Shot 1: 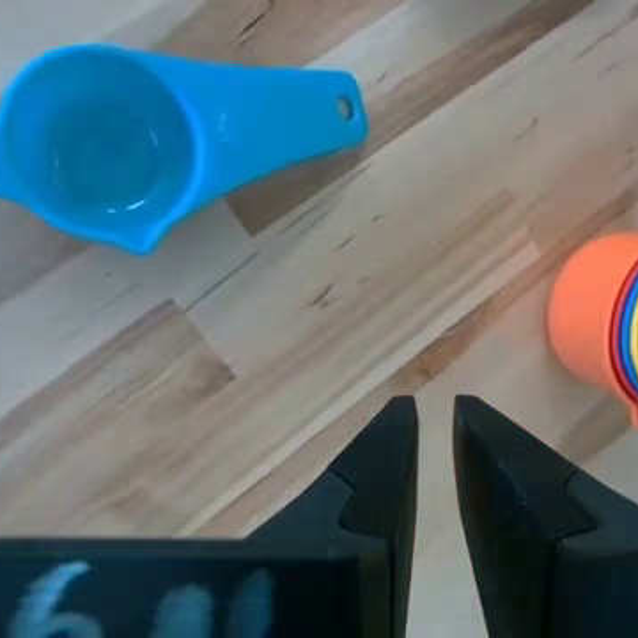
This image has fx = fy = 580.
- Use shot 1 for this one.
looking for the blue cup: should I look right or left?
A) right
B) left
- B
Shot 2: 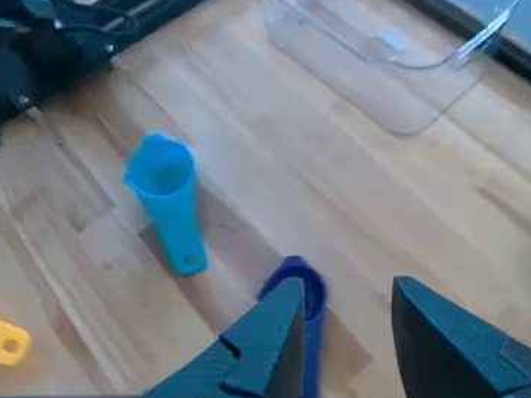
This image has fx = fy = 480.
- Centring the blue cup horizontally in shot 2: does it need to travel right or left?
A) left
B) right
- B
